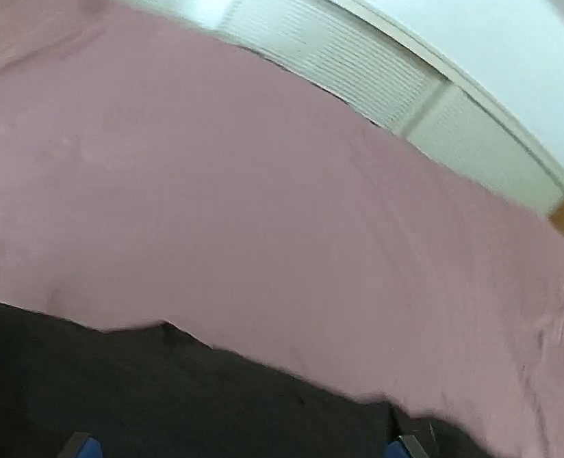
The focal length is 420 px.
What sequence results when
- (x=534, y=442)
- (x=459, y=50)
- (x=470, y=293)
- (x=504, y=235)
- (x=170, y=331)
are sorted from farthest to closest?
(x=459, y=50)
(x=504, y=235)
(x=470, y=293)
(x=534, y=442)
(x=170, y=331)

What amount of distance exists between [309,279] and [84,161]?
31.7 cm

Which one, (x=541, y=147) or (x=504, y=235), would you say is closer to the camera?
(x=504, y=235)

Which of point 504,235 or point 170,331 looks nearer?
point 170,331

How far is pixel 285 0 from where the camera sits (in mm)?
1113

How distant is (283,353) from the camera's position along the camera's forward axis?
0.431m

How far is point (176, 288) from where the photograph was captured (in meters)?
0.415

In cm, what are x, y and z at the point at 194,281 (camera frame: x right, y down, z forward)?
(-9.2, 5.4, 43.4)

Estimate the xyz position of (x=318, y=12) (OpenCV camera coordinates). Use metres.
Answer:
(0.121, -0.657, 1.143)

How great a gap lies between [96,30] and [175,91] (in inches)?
9.87

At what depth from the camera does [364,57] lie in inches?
48.78

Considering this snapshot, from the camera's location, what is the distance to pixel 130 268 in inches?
15.84

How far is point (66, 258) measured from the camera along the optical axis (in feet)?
1.208

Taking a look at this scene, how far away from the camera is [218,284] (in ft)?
1.469

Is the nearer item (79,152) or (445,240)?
(79,152)

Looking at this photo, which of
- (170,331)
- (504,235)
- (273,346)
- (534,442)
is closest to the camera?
(170,331)

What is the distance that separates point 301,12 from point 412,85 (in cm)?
42.3

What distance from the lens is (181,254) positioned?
17.74 inches

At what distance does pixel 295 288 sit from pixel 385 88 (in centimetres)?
101.7

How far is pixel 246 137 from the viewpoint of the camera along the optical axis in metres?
0.690

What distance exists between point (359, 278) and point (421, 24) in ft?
3.097

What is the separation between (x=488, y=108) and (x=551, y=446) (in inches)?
42.71

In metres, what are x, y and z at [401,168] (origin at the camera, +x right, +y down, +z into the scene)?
(0.275, -0.148, 0.947)
